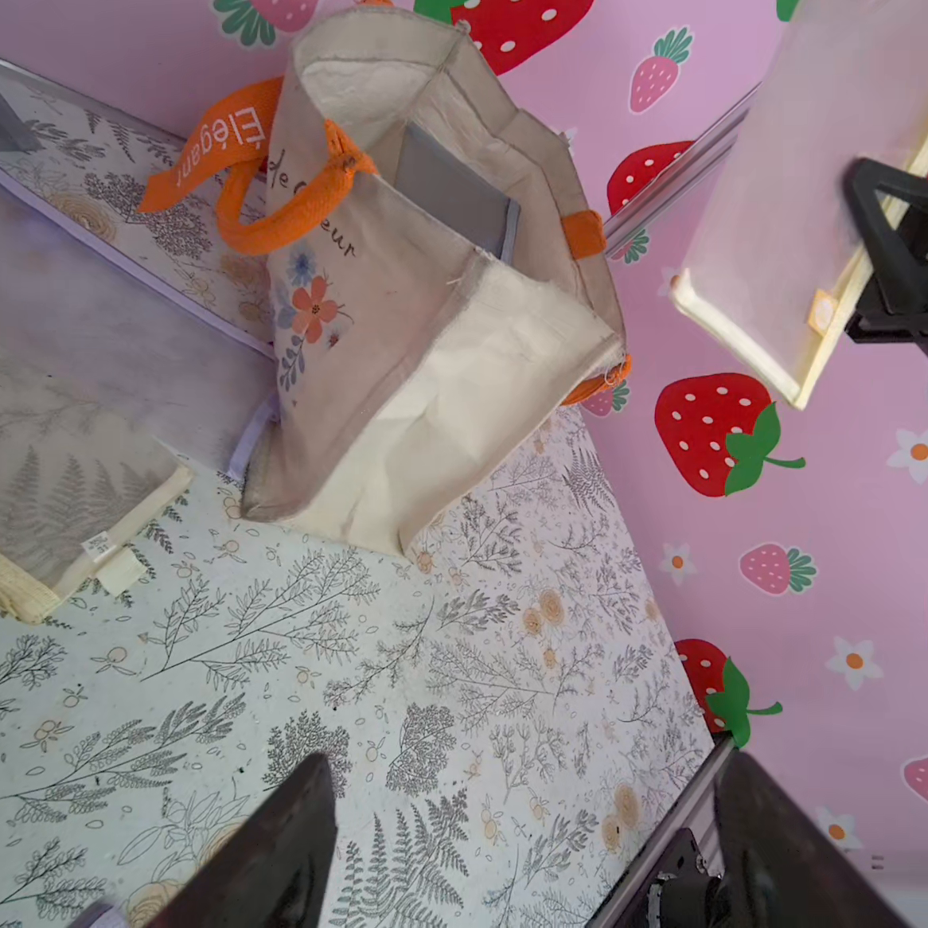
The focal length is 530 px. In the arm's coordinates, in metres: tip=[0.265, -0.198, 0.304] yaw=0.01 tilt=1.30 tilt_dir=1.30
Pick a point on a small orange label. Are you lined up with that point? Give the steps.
Small orange label: at (232, 134)
Spot straight below the gripper: (99, 892)
Gap right in the picture ~ -0.126 m (measured parallel to the ground, though from here the point appears right of the landing spot)
Gap up in the picture ~ 0.376 m
Picture right, in the arm's axes = (cos(yaw), sin(yaw)) = (cos(0.01), sin(0.01)) = (1.000, 0.010)
Picture up, in the arm's axes = (-sin(yaw), cos(yaw)) = (-0.010, 1.000)
Move = gap right * picture right + gap up * picture up = -0.126 * (1.000, 0.010) + 0.376 * (-0.010, 1.000) = (-0.130, 0.375) m
Goal = tip + move = (0.265, -0.198) + (-0.130, 0.375) = (0.135, 0.177) m
Length of the move = sqrt((-0.130)**2 + 0.375**2) = 0.397 m
Lined up (within 0.02 m)? 0.397 >= 0.02, so no
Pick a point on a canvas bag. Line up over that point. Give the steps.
Canvas bag: at (434, 345)
Spot straight below the gripper: (99, 892)
Gap right in the picture ~ 0.018 m
Gap up in the picture ~ 0.229 m
Picture right, in the arm's axes = (cos(yaw), sin(yaw)) = (cos(0.01), sin(0.01)) = (1.000, 0.010)
Picture up, in the arm's axes = (-sin(yaw), cos(yaw)) = (-0.010, 1.000)
Move = gap right * picture right + gap up * picture up = 0.018 * (1.000, 0.010) + 0.229 * (-0.010, 1.000) = (0.016, 0.229) m
Goal = tip + move = (0.265, -0.198) + (0.016, 0.229) = (0.281, 0.031) m
Length of the move = sqrt(0.016**2 + 0.229**2) = 0.230 m
Lined up already (within 0.02 m)? 0.230 >= 0.02, so no
